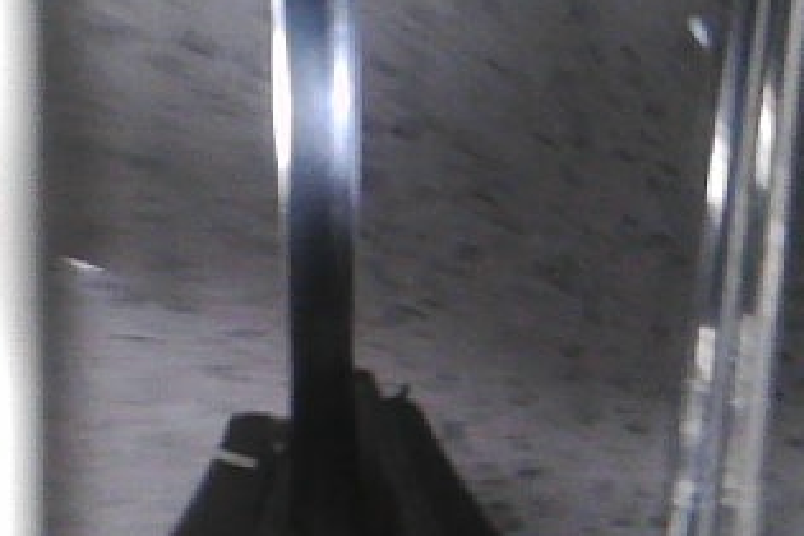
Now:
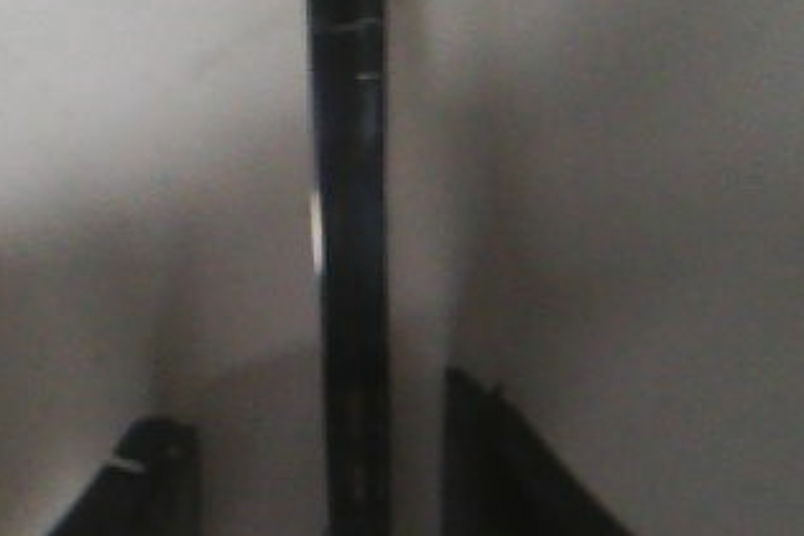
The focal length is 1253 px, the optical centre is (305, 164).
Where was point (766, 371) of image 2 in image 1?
out of view
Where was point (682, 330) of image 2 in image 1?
out of view
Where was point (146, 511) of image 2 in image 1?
on the gripper
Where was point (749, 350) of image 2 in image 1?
out of view
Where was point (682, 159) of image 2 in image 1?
out of view
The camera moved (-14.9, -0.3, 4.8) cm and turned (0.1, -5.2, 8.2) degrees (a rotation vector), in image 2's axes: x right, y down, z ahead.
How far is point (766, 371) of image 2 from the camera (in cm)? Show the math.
In image 1: out of view, so can't triangulate
Depth by eye ≈ 12.2 cm
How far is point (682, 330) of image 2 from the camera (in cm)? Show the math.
In image 1: out of view, so can't triangulate
Depth by eye ≈ 12.2 cm
